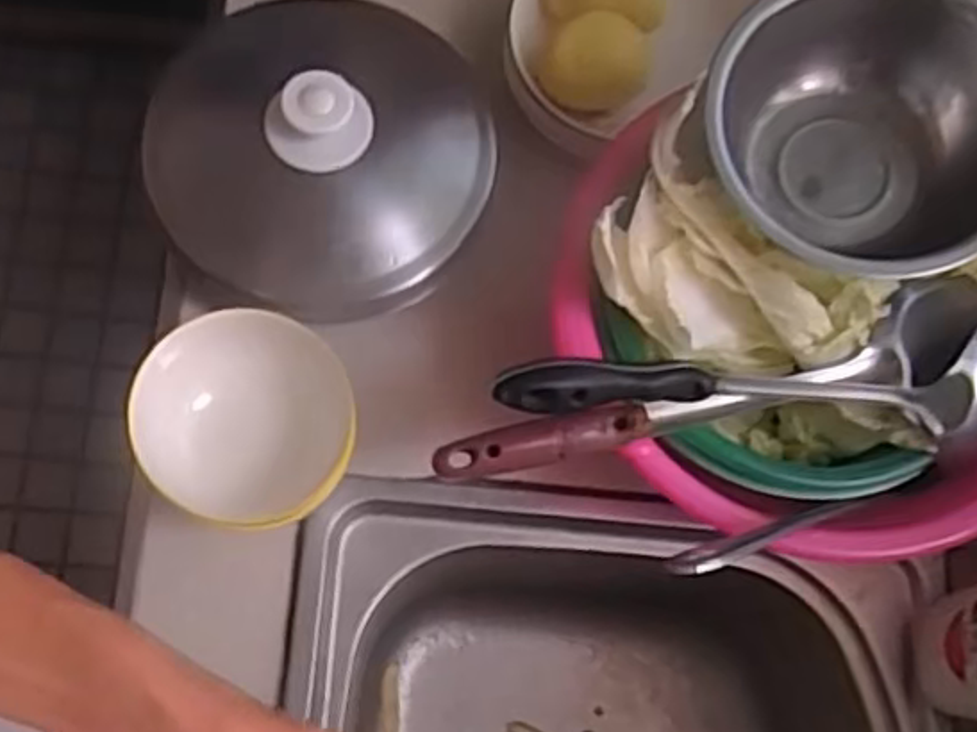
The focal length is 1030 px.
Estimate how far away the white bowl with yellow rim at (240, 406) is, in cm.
62.0
